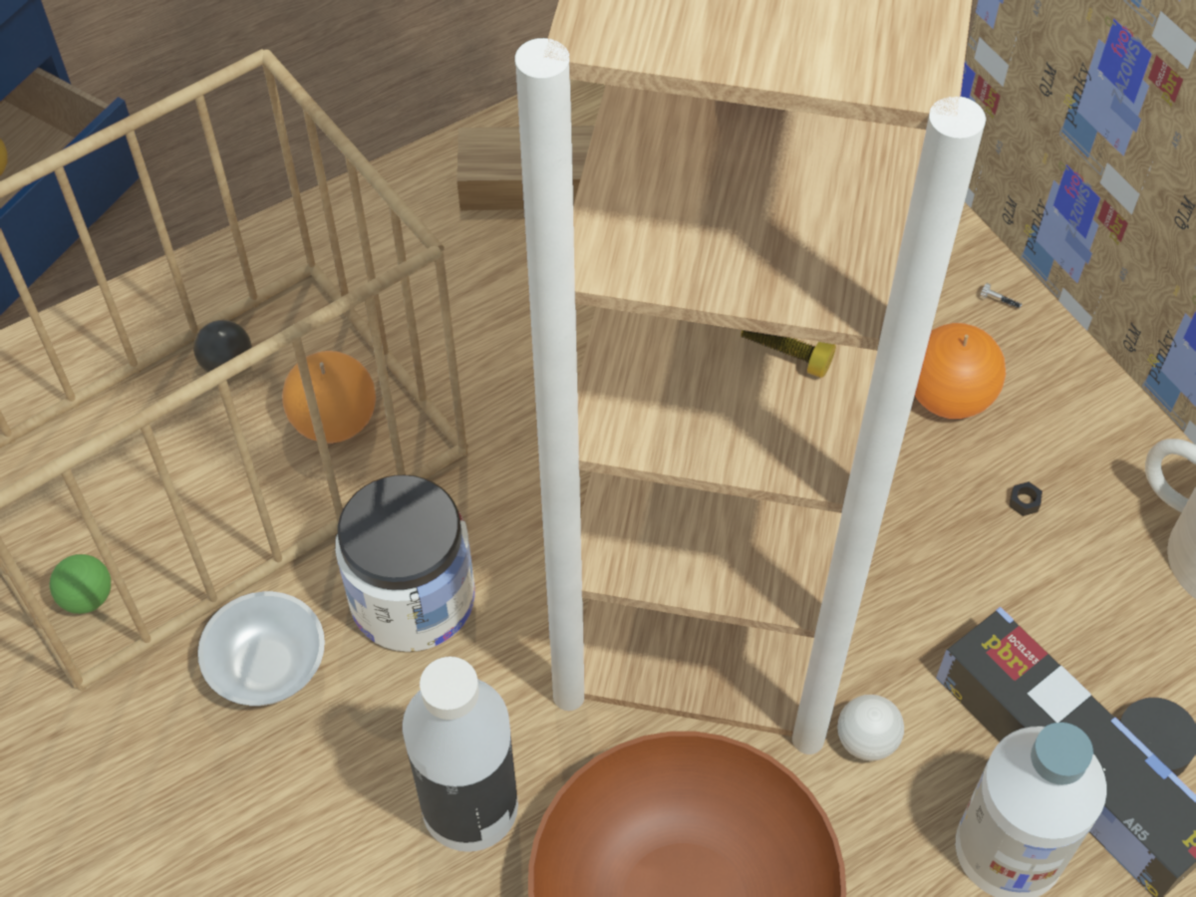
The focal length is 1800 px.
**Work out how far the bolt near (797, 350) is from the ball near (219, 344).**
The distance is about 48.0 centimetres.

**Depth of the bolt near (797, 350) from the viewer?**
About 90.7 centimetres from the camera.

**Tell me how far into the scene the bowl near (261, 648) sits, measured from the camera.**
The bowl near (261, 648) sits about 114.1 centimetres away.

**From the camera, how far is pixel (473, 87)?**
259.6 centimetres from the camera.

